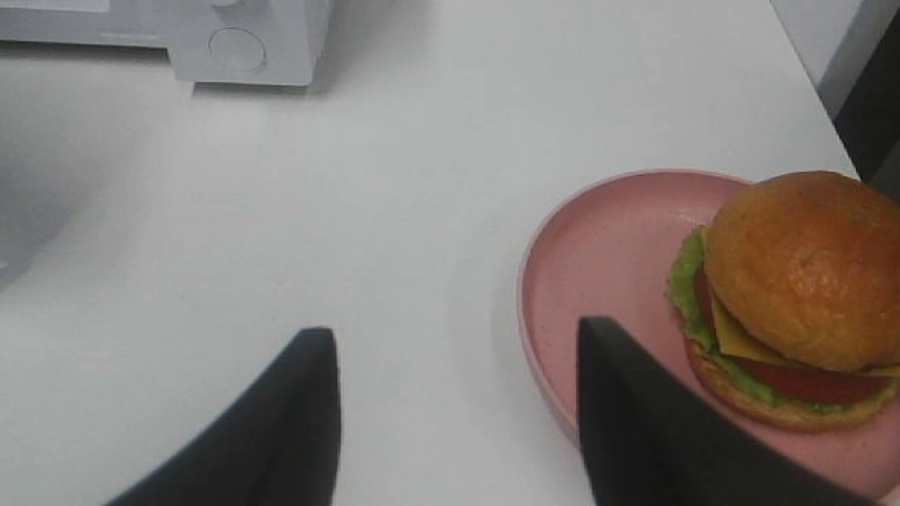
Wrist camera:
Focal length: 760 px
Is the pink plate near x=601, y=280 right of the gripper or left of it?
Right.

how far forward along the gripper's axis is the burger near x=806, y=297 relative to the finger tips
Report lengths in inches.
Around 7.0 inches.

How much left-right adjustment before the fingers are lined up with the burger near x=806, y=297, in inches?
Right: 6.0 inches.

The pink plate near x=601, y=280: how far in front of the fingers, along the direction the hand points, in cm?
Around 27.2 centimetres.

